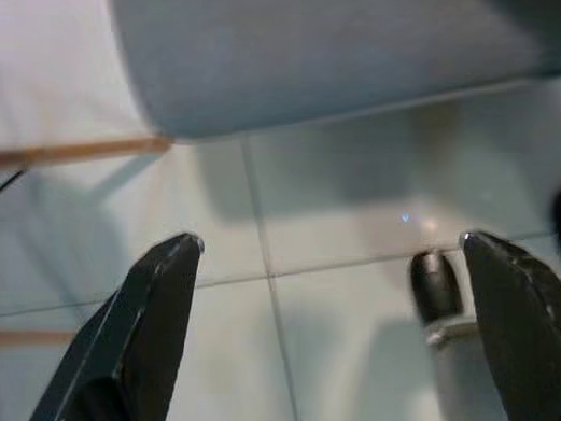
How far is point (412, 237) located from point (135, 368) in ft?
2.052

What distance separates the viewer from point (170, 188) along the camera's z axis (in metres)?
0.793

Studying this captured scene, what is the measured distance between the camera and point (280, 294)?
2.355 ft

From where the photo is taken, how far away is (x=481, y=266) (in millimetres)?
101

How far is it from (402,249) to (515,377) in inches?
23.44

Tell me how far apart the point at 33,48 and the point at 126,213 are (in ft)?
1.237

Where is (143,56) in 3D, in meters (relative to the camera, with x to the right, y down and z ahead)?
(-0.109, -0.123, 0.355)

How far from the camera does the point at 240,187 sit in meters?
0.745

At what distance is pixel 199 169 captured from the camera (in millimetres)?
771

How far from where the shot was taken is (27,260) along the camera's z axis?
0.884 meters

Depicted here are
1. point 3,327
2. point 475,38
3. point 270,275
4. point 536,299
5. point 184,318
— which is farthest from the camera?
point 3,327

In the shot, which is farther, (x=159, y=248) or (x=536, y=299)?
(x=159, y=248)

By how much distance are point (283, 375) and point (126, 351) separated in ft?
2.286

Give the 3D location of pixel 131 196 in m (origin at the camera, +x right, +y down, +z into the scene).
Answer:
(-0.272, -0.026, 0.821)

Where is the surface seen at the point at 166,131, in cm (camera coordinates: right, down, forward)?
(-9.6, -6.6, 37.3)

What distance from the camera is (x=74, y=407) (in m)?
0.065

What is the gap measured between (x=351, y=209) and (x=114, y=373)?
2.050 feet

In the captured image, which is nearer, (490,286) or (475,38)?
(490,286)

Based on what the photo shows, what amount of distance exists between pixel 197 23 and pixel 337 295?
47.5cm

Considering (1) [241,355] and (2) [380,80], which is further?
(1) [241,355]

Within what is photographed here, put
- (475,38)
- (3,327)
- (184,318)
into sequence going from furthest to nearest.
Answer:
(3,327) > (475,38) > (184,318)

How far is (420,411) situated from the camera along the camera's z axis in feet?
2.150

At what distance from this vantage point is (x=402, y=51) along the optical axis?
302 mm
